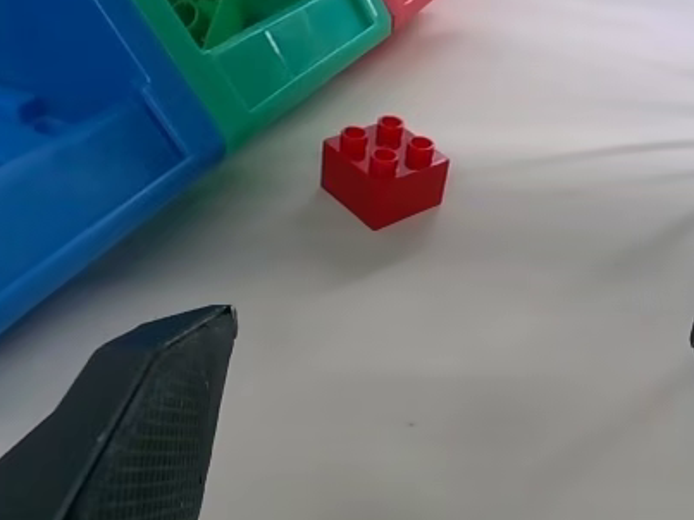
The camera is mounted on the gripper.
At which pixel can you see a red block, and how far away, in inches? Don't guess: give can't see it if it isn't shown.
(384, 173), 8.4 in
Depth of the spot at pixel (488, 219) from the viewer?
about 9.0 in
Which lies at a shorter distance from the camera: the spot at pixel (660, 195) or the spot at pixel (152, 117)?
the spot at pixel (152, 117)
